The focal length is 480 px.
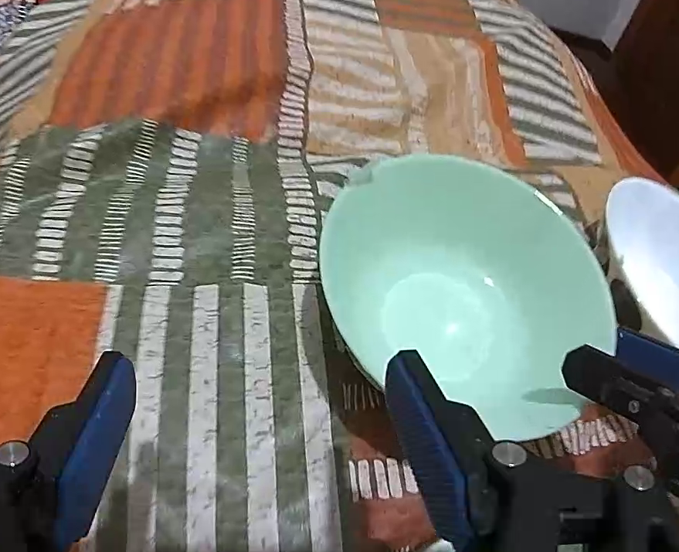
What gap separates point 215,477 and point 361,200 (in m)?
0.133

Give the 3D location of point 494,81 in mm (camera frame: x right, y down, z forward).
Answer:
(152, -177, 404)

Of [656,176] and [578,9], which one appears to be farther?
[578,9]

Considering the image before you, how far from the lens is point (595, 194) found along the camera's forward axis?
33.4 centimetres

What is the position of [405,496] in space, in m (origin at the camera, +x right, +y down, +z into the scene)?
(0.030, 0.090, 0.180)

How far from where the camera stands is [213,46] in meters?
0.317

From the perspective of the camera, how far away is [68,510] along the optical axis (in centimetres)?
6.5

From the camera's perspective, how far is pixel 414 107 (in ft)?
1.175

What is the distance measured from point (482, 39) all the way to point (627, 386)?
396 millimetres

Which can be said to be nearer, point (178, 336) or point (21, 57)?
point (178, 336)

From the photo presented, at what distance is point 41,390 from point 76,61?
259 mm

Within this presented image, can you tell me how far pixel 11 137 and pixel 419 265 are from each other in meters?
0.276

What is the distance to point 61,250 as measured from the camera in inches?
8.36

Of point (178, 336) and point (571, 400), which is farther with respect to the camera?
point (178, 336)

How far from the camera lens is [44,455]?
0.069 metres

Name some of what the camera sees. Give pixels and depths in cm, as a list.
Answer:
- green bowl [463, 289]: 24.8 cm
- patchwork quilt [185, 111]: 28.1 cm

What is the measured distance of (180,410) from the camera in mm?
185

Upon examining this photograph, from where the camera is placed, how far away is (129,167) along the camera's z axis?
0.833ft
